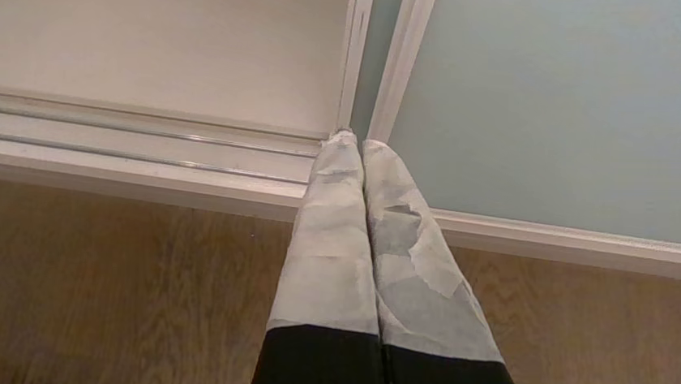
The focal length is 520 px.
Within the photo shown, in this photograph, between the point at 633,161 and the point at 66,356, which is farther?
the point at 66,356

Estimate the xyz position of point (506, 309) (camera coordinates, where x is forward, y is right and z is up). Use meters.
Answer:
(0.713, 0.218, -0.156)

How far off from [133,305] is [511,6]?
0.556 m

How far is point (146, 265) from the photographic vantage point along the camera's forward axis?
684 millimetres

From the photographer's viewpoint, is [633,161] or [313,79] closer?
[633,161]

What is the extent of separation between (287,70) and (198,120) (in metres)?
0.144

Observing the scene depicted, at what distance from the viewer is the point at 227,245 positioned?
2.317ft

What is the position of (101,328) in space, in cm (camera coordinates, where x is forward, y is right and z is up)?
(64.5, -30.1, -17.2)

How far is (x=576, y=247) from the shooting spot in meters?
0.695

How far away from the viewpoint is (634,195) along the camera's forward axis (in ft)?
1.894

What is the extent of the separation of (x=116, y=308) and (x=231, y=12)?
17.55 inches

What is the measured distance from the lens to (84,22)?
731mm

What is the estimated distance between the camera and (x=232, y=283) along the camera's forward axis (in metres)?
0.687

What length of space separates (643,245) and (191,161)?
57.9 centimetres

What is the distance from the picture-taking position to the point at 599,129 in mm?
480

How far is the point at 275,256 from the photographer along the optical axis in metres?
0.708

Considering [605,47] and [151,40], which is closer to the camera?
[605,47]

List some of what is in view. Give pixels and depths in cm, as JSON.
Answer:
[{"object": "sliding door", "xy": [614, 49], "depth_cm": 39.4}]
